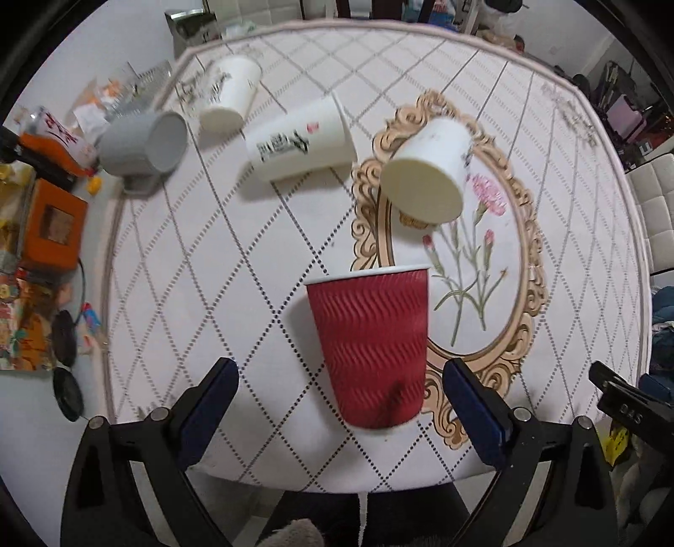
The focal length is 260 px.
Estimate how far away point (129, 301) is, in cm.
23.4
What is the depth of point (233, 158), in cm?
25.1
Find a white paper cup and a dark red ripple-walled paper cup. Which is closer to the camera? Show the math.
White paper cup: pixel (312, 137), depth ≈ 18.7 cm
Dark red ripple-walled paper cup: pixel (370, 316), depth ≈ 14.8 cm
Depths: 14.8 < 18.7
Closer to the camera: dark red ripple-walled paper cup
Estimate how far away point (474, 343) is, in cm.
21.7
